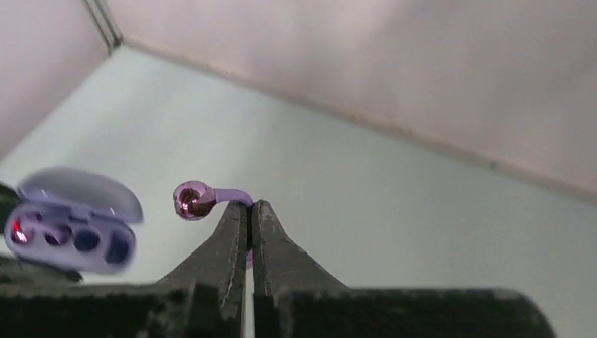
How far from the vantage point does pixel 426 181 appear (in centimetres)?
62.4

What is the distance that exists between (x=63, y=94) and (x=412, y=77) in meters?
0.69

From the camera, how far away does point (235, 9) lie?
2.166 feet

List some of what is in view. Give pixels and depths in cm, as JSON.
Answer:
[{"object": "case", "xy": [73, 223], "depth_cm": 20.4}, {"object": "purple earbud", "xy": [198, 200], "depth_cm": 14.2}]

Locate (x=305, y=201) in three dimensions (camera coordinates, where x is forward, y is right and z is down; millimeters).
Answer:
(616, 7, 46)

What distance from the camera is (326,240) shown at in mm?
580

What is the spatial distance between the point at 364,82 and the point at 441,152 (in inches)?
5.93

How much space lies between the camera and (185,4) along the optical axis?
0.70 metres

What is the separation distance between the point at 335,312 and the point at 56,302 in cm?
2.2

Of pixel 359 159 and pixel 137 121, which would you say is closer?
pixel 359 159

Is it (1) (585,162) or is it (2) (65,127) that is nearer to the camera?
(1) (585,162)

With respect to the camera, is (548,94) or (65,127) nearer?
(548,94)

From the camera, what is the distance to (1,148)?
766mm

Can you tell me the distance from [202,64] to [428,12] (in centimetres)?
43.5

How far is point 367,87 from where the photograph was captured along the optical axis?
25.68 inches

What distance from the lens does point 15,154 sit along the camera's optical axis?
70.4 centimetres

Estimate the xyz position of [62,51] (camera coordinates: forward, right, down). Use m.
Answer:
(0.810, -0.470, -0.233)

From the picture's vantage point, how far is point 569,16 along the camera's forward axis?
452mm
